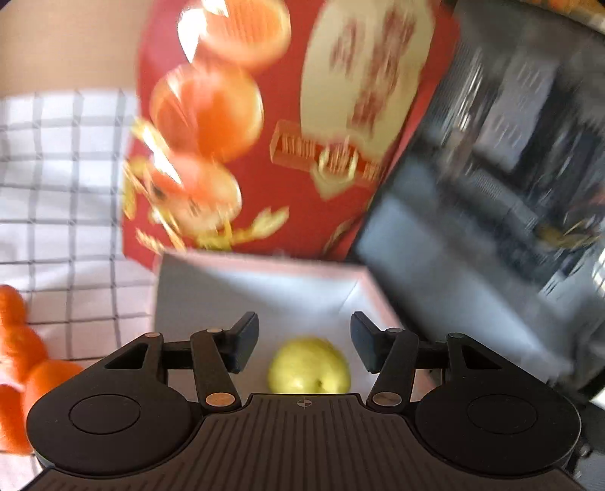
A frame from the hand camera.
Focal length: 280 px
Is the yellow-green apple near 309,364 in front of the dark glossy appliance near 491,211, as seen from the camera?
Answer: Yep.
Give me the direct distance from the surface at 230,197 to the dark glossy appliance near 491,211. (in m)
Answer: 0.281
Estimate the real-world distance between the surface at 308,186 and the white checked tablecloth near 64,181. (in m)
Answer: 0.256
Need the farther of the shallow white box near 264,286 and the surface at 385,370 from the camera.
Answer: shallow white box near 264,286
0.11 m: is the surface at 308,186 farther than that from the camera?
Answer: Yep.
